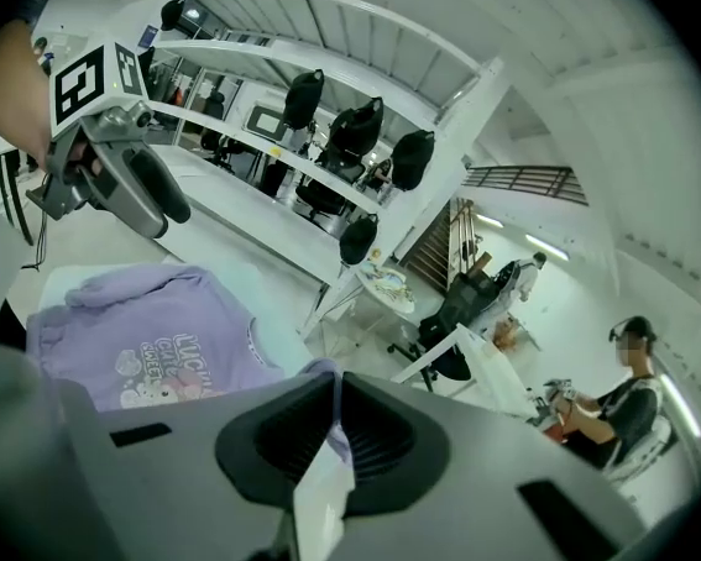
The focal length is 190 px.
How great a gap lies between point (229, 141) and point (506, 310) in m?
4.602

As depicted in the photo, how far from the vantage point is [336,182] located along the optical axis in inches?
29.13

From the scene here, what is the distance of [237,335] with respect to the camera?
0.381 metres

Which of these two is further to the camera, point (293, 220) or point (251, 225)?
point (293, 220)

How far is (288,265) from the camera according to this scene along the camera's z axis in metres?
1.596

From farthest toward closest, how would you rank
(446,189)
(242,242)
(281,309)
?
(446,189)
(242,242)
(281,309)

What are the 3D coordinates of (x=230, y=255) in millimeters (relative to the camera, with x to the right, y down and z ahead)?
(-915, -199, 1262)

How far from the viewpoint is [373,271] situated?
1144 mm

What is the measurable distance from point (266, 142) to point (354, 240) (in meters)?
0.594

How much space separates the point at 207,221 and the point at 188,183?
0.659 m

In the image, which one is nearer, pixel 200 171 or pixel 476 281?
pixel 200 171

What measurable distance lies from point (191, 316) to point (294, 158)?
2.369 ft

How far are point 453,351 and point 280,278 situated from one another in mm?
1596

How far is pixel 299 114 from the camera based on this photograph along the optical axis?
1.915 ft

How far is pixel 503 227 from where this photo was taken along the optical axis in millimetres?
4118

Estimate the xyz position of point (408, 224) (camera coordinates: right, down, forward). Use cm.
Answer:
(39.6, -38.2, 122.3)

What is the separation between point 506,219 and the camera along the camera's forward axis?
3.987 metres

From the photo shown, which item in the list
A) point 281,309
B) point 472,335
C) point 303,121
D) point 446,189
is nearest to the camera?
point 281,309

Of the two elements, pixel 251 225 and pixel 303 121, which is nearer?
pixel 303 121

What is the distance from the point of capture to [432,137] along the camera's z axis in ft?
1.961

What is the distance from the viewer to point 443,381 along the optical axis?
6.017 feet

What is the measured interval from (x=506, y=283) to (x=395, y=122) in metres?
2.528

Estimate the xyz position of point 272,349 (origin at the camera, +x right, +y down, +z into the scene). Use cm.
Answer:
(-18.7, 16.7, 41.3)
